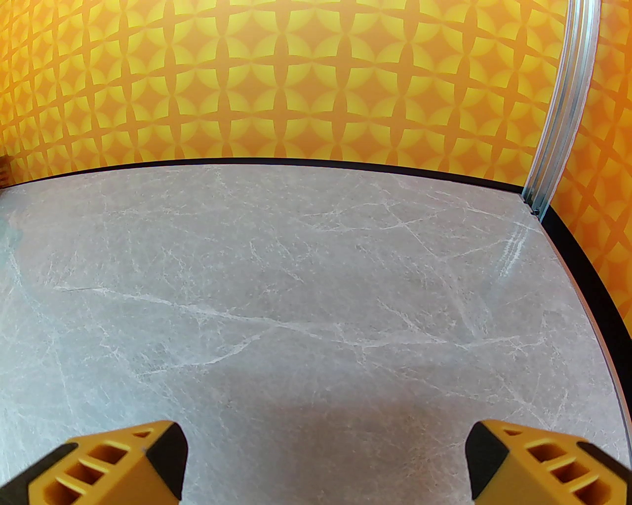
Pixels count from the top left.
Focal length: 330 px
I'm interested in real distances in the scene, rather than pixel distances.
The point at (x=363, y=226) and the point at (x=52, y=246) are 351 millimetres apart.
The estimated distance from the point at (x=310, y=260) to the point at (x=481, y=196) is 262 millimetres.
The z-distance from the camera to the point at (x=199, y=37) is 305 millimetres.
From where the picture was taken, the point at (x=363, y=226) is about 323 millimetres away.
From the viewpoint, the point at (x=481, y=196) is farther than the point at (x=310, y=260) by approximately 110 millimetres.
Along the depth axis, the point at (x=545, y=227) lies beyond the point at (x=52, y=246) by 120 millimetres.
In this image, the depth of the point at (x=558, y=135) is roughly 341 millimetres.
